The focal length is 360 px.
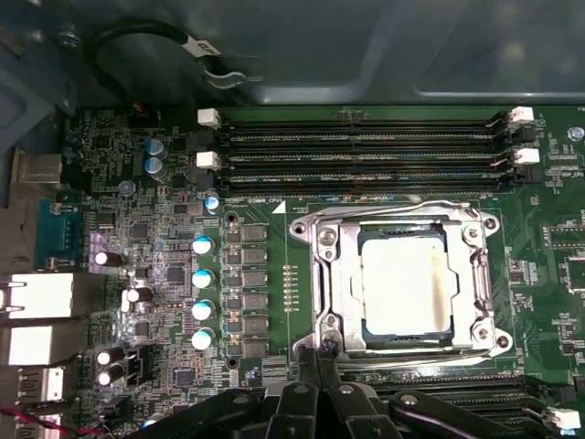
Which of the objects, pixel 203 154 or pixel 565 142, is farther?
pixel 565 142

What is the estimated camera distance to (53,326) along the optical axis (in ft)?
0.452

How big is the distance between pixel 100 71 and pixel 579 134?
230 millimetres

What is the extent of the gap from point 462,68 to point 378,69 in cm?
3.7

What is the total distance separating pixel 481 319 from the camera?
166 mm

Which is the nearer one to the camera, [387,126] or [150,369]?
[150,369]

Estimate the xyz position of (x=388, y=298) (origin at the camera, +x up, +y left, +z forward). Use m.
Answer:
(-0.034, -0.044, 0.164)

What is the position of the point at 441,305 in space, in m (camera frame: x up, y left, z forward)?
(-0.037, -0.068, 0.165)

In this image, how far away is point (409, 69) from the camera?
16.0 centimetres

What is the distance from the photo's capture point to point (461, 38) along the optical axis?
0.140m

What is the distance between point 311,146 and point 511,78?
98 millimetres

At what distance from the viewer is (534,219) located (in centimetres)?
18.1

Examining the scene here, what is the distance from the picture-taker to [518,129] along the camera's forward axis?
16.9cm

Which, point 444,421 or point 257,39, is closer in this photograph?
point 444,421

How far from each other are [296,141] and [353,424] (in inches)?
5.10

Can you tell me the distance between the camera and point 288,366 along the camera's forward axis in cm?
16.4

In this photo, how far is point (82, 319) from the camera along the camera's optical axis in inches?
6.22

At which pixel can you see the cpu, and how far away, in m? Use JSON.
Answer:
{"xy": [408, 283], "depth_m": 0.165}
